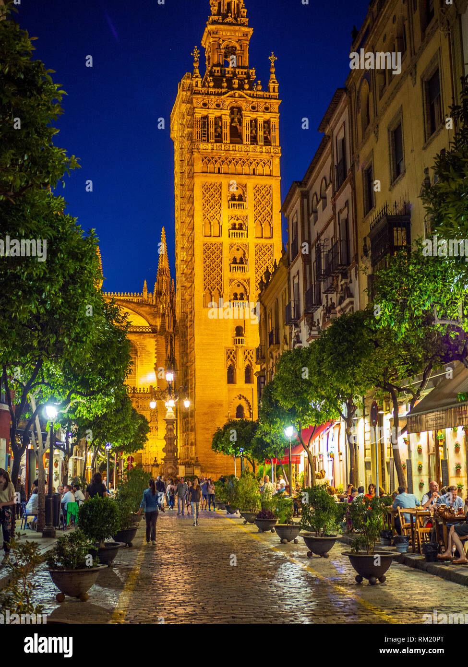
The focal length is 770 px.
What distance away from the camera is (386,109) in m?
26.6

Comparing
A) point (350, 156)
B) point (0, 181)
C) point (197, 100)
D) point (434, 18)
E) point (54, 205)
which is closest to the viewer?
point (0, 181)

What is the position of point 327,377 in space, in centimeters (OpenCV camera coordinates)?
(260, 124, 2141)

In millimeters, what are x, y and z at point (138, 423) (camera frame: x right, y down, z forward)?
(-7014, 6576, 56062)

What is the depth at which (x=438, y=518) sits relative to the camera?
14516mm

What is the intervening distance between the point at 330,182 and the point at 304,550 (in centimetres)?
2192

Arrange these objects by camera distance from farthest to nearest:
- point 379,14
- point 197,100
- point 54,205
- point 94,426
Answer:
1. point 197,100
2. point 94,426
3. point 379,14
4. point 54,205

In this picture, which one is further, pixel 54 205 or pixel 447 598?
pixel 54 205

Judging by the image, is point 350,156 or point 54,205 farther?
point 350,156

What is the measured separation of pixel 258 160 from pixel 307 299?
4075cm

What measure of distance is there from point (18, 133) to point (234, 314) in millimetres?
63887

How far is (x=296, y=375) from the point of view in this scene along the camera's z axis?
92.0 feet

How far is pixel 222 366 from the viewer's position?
72312mm

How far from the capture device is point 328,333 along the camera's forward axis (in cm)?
2050

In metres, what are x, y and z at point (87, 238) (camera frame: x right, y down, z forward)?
(-3.01, -1.95, 15.78)

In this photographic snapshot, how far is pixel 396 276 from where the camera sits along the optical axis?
1498 centimetres

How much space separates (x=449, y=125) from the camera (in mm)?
19656

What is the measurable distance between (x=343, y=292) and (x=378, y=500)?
59.5 feet

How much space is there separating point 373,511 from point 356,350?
644cm

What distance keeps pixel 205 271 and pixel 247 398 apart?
12.7m

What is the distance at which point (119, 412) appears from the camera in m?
39.7

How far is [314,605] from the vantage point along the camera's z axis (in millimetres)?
9844
